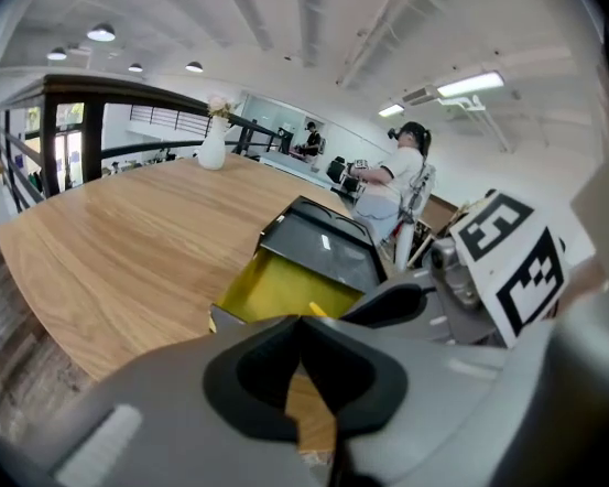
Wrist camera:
Q: What distance is the spot at pixel 414,321 from the camera at, in feet?
A: 0.4 feet.
Q: If I'm looking through this camera, how far away is the spot at pixel 171,153, in feet?
A: 19.3 feet.
Q: Tell me how far into the scene the spot at pixel 362,119 sits, measured from the camera. Give it in feet.
A: 14.2 feet.
Q: Depth reading at the spot at pixel 141,194, in feet?
A: 0.9 feet.
Q: Do you think the spot at pixel 326,125 or the spot at pixel 322,246 is closer to the camera?
A: The spot at pixel 322,246.
Q: Straight-line distance, the spot at pixel 362,119 to the spot at pixel 326,125, in feet?
A: 3.9 feet.
Q: camera to the spot at pixel 432,205 distance pls
Give it in feet.
A: 11.3 feet.
